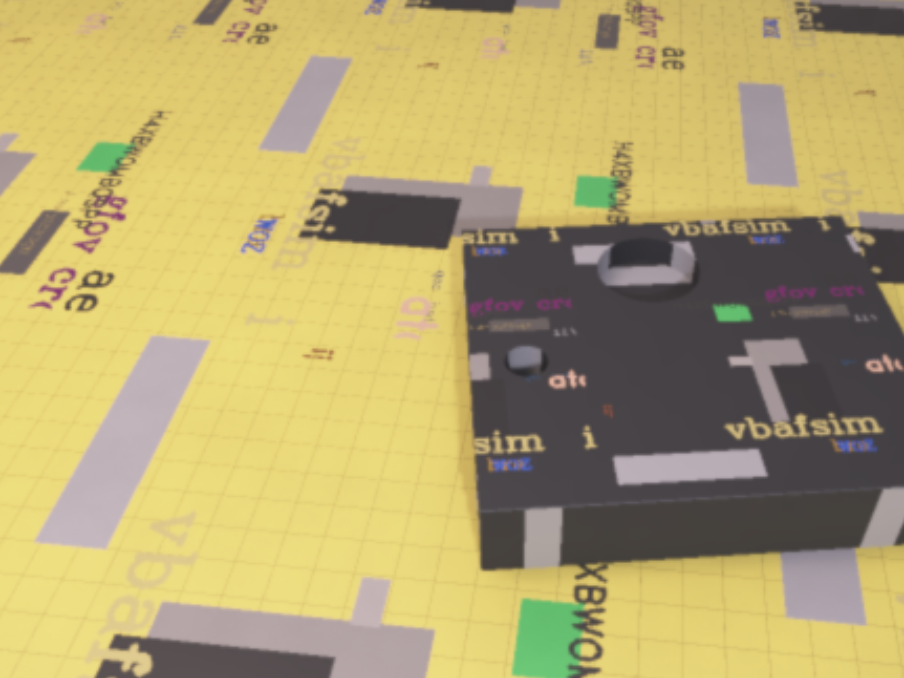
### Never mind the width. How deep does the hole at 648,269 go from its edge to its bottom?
Around 14 millimetres

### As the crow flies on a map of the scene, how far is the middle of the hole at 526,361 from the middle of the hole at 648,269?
Around 88 millimetres

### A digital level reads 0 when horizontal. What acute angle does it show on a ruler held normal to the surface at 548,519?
Around 1°

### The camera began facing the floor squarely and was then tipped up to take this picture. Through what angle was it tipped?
Around 48°

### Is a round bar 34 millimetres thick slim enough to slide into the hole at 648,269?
Yes

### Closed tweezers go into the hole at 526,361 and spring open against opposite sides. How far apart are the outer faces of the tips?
Around 19 millimetres

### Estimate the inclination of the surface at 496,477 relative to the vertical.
Around 90°

